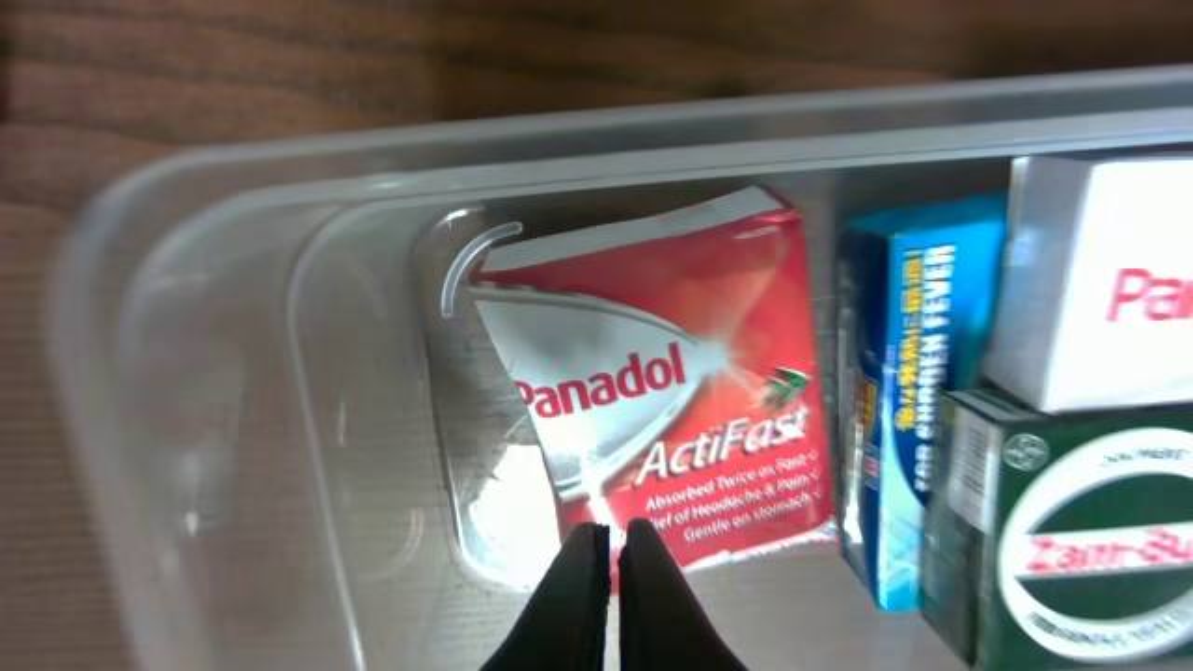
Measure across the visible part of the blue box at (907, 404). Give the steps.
Real size ≈ 10.4 cm
Edge pixels: (891, 609), (924, 206)
Size in the image = sqrt((924 - 891)^2 + (609 - 206)^2) = 404 px
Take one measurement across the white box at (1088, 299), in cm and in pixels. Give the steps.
Real size ≈ 5.0 cm
Edge pixels: (1088, 163), (1088, 407)
Size in the image = 407 - 163 = 244 px
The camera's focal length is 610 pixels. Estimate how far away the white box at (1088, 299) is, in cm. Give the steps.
Depth = focal length * real size / size in the image = 610 * 5.0 / 244 = 12.5 cm
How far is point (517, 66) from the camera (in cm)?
14.5
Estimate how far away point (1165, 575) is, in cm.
13.0
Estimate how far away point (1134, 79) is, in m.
0.158
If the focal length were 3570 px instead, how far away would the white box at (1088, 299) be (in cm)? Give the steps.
Depth = focal length * real size / size in the image = 3570 * 5.0 / 244 = 73.2 cm
